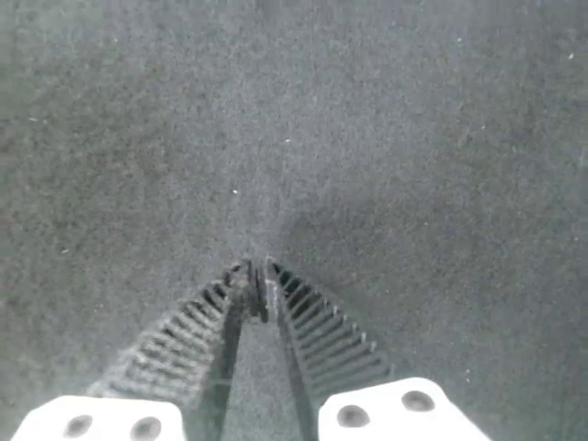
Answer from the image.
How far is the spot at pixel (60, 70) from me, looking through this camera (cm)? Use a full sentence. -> Seen from the camera, the spot at pixel (60, 70) lies at a depth of 13.8 cm.
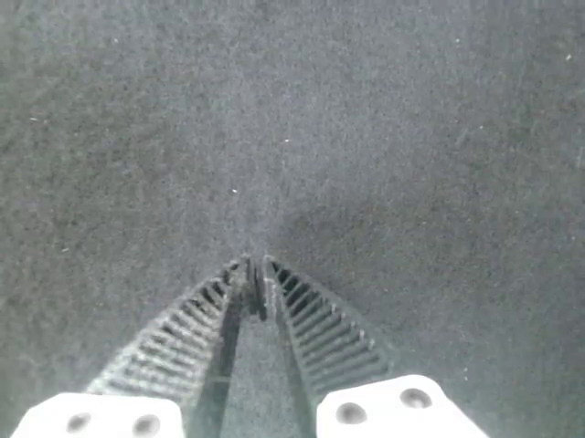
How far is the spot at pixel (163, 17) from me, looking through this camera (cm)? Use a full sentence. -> Seen from the camera, the spot at pixel (163, 17) lies at a depth of 13.6 cm.
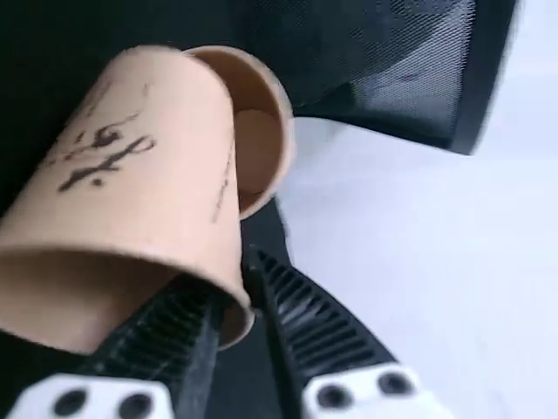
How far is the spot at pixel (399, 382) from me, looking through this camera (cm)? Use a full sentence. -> Seen from the camera, the spot at pixel (399, 382) lies at a depth of 8.1 cm.
